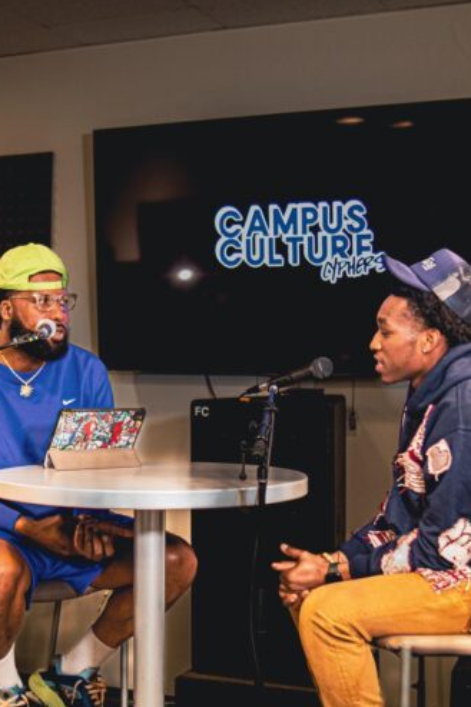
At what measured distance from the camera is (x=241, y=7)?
421cm

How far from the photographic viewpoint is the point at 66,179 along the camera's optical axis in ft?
15.8

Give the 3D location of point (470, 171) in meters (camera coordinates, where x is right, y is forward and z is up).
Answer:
(0.83, 4.00, 0.65)

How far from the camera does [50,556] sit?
10.3ft

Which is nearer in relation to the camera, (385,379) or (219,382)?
(385,379)

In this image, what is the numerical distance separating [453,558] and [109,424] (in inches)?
36.1

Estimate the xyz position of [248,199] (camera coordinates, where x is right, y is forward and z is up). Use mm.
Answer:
(50, 4361, 596)

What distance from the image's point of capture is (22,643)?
4731 mm

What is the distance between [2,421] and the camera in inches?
129

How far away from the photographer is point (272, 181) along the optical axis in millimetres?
4320

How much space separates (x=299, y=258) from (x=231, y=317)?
36 cm

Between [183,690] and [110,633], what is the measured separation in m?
0.84

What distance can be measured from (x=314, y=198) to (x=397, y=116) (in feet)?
1.40

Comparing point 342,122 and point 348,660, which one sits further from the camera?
point 342,122

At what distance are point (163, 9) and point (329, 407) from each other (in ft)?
5.39

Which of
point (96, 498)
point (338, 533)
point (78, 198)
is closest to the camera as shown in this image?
point (96, 498)

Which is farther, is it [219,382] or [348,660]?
[219,382]

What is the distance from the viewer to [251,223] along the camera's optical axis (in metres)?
4.35

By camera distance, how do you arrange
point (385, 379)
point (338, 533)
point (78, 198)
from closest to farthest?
point (385, 379), point (338, 533), point (78, 198)

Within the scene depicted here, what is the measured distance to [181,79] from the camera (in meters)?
4.60

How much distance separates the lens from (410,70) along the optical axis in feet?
13.8

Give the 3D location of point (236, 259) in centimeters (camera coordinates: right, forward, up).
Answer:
(1, 438, 36)

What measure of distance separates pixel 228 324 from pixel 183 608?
3.87 feet
